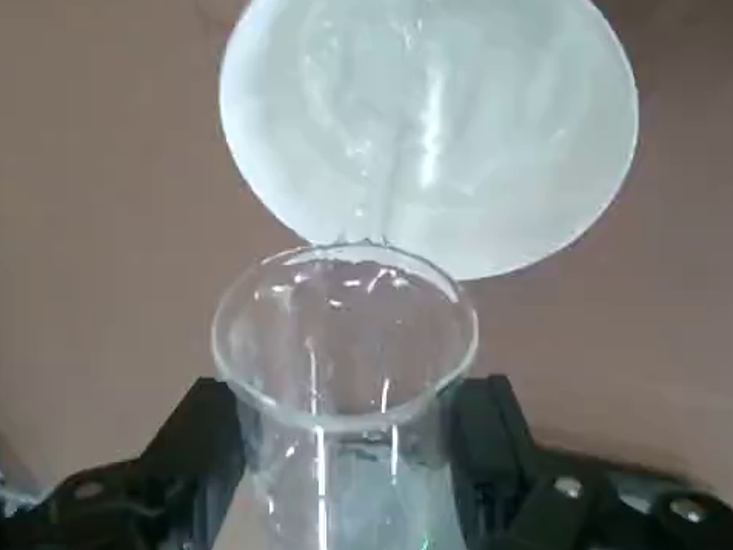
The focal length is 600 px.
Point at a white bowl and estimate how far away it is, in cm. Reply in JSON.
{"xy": [428, 94], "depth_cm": 19.7}
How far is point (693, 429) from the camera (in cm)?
33.0
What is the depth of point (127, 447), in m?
0.475
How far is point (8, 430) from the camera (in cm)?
49.2
